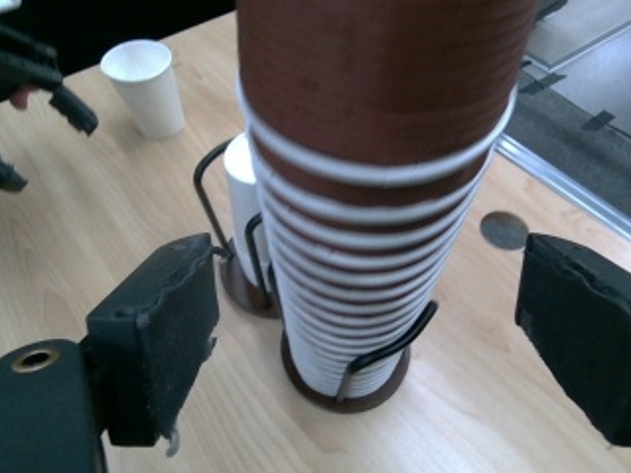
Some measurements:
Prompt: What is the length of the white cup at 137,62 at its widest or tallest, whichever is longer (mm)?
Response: Roughly 107 millimeters.

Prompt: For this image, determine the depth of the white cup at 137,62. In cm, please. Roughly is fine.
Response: Roughly 49 centimeters.

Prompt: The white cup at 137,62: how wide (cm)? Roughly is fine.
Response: Roughly 6 centimeters.

